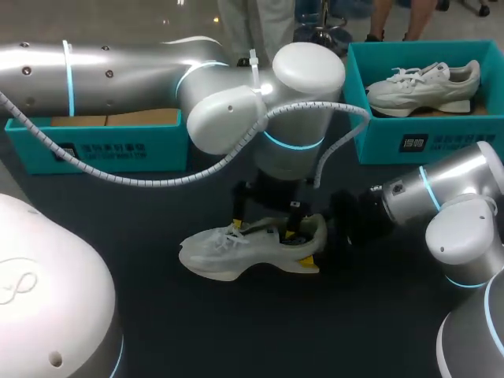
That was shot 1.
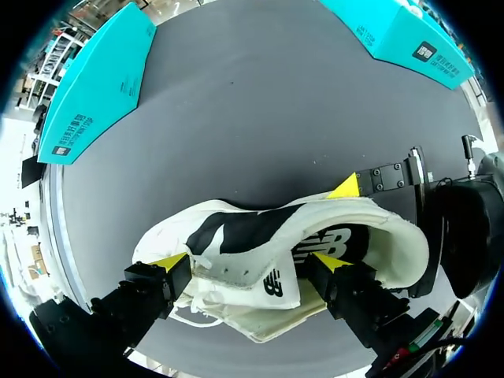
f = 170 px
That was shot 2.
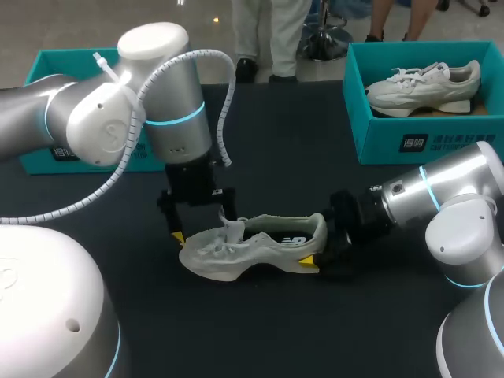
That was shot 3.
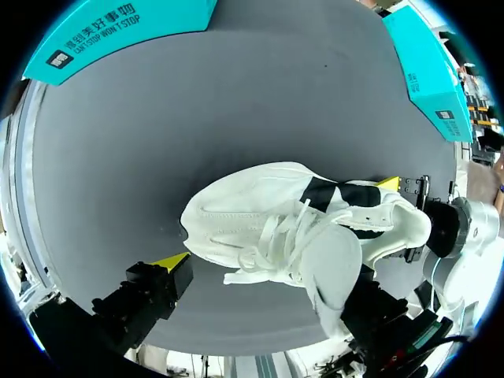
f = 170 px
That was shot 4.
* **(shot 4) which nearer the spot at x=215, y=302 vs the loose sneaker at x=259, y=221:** The loose sneaker at x=259, y=221.
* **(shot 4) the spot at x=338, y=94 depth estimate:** 0.179 meters.
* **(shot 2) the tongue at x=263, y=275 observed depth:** 0.079 meters.
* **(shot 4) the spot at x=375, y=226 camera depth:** 0.119 meters.
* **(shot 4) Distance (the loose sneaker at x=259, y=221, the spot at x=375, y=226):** 0.108 meters.
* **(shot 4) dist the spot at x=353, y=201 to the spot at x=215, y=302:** 0.242 meters.
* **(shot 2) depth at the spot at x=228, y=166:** 0.189 meters.
